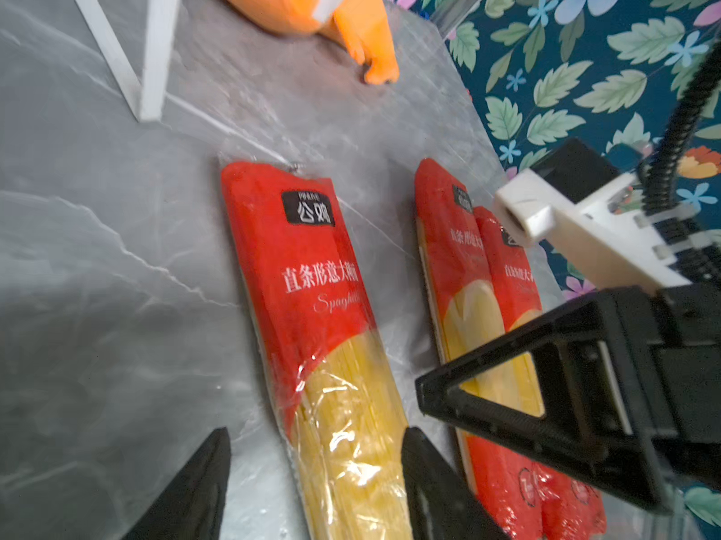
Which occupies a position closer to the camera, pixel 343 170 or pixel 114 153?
pixel 114 153

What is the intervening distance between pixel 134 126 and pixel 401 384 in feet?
0.76

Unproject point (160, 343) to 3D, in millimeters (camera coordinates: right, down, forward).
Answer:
(-96, 33, 132)

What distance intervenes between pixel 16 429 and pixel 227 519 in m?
0.09

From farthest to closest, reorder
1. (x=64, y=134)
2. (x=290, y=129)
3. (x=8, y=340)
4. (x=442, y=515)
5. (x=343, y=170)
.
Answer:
(x=343, y=170)
(x=290, y=129)
(x=64, y=134)
(x=8, y=340)
(x=442, y=515)

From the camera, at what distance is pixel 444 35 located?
0.59m

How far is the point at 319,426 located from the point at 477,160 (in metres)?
0.42

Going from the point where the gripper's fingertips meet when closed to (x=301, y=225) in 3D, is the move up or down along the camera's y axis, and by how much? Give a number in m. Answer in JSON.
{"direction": "up", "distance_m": 0.075}

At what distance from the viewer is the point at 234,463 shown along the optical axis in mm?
137

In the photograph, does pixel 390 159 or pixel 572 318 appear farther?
pixel 390 159

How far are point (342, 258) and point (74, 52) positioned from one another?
7.22 inches

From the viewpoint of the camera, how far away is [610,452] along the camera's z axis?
4.42 inches

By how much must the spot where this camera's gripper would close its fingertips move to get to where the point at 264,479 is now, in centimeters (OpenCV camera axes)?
(-3.4, 4.6, 5.1)

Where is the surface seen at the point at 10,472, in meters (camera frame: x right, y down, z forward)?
(-0.124, 0.067, 0.089)

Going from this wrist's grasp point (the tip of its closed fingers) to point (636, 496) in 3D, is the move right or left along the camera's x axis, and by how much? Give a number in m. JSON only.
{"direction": "right", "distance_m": 0.096}

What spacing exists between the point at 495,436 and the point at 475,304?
0.14 meters

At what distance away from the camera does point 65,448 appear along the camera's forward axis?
0.10 metres

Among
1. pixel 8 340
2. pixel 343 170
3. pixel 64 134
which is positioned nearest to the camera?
pixel 8 340

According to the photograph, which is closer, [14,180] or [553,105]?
[14,180]

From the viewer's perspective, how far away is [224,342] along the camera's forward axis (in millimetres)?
152

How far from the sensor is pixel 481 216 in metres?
0.34

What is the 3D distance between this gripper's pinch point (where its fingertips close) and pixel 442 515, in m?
0.04

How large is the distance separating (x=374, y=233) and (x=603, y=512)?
296 millimetres

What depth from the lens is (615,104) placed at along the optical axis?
47.0 cm

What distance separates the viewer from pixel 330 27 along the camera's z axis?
0.28m

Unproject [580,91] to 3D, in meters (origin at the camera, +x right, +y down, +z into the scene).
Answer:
(0.313, -0.243, 0.490)

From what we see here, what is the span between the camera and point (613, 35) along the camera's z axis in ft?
1.50
